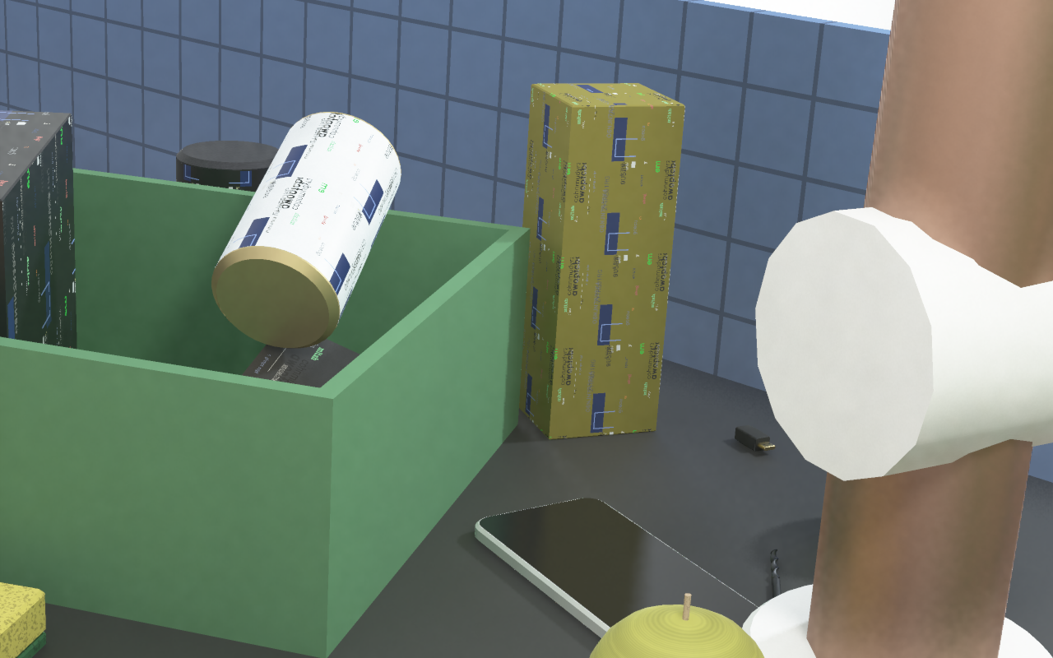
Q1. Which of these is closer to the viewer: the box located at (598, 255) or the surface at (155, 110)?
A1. box located at (598, 255)

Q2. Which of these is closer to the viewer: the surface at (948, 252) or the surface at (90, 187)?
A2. surface at (948, 252)

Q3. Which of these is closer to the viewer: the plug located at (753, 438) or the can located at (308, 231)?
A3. can

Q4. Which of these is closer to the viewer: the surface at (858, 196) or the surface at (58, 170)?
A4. surface at (58, 170)

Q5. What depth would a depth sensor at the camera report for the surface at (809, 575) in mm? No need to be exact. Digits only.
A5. 848

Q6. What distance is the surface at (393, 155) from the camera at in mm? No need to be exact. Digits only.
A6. 915

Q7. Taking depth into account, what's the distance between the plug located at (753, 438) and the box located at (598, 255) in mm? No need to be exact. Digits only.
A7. 142

